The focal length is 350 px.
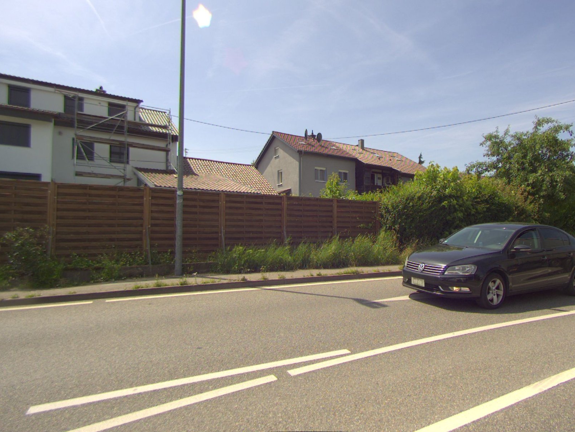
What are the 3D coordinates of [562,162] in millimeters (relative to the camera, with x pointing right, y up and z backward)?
(13339, 2480, -16304)

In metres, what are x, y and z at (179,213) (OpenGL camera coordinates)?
(-2.71, 0.06, -9.15)

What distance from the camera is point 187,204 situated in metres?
9.40

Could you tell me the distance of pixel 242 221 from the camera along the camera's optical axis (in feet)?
33.0

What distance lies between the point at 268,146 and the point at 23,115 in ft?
69.2

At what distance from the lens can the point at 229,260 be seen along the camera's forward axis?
9209mm

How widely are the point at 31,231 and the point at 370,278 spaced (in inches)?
295

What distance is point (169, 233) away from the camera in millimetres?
9089

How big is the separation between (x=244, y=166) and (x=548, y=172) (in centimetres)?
2085

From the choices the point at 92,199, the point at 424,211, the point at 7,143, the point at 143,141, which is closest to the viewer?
the point at 92,199

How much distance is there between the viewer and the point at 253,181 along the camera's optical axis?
2684 cm

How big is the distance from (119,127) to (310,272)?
19.4 meters

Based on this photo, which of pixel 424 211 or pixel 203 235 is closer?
pixel 203 235

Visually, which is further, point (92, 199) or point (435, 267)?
point (92, 199)

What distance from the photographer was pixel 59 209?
26.5ft

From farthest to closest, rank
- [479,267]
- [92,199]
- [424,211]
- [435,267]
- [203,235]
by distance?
[424,211] > [203,235] > [92,199] > [435,267] > [479,267]

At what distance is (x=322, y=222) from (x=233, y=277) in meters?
4.24

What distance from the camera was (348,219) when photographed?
11863 millimetres

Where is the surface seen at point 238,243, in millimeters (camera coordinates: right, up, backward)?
(-1339, -717, -9764)

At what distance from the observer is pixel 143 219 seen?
8794 millimetres

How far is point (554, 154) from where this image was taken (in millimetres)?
15982

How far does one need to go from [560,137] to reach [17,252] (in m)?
21.4

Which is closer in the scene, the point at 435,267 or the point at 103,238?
the point at 435,267
